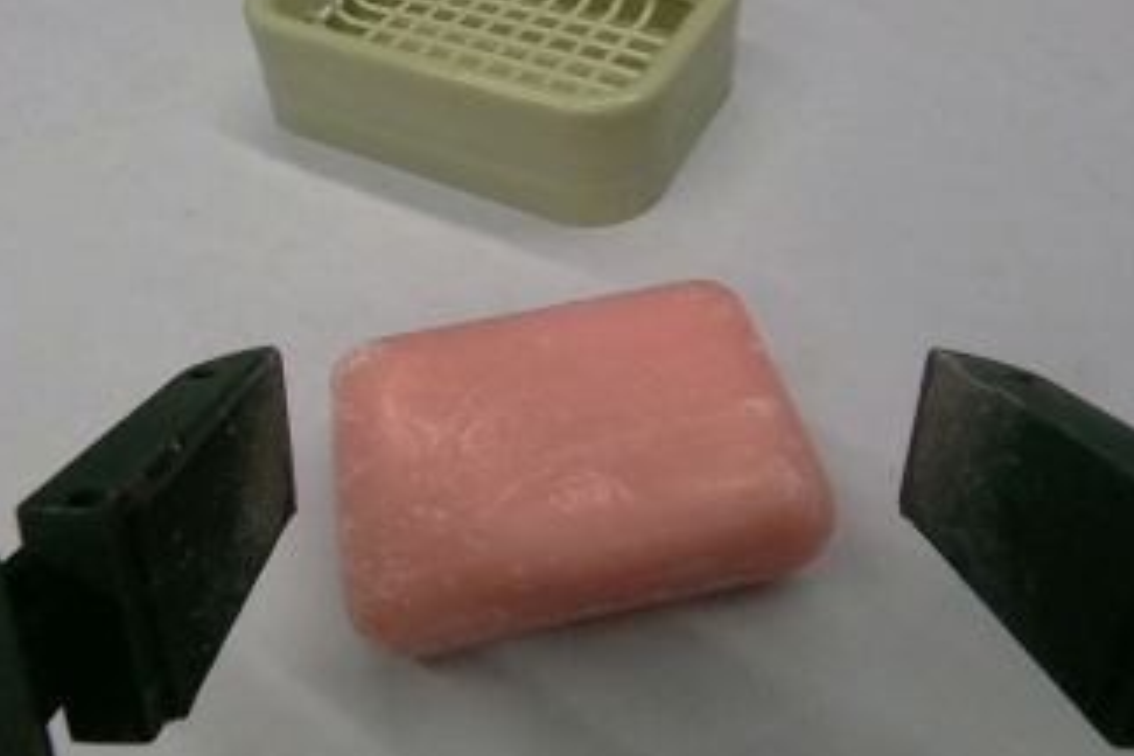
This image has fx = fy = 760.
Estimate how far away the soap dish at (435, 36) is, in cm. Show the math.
Real size ≈ 12.6 cm
Edge pixels: (267, 82), (729, 82)
Apparent size = 729 − 267 = 462 px
Depth = focal length × real size ÷ apparent size = 760 × 12.6 ÷ 462 = 20.7 cm
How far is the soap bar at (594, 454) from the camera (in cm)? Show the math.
Real size ≈ 7.4 cm
Edge pixels: (340, 511), (791, 411)
Apparent size = √((791 − 340)² + (511 − 411)²) = 462 px
Depth = focal length × real size ÷ apparent size = 760 × 7.4 ÷ 462 = 12.2 cm
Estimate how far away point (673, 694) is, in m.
0.12
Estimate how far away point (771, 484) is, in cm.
11.6
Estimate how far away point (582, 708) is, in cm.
12.4
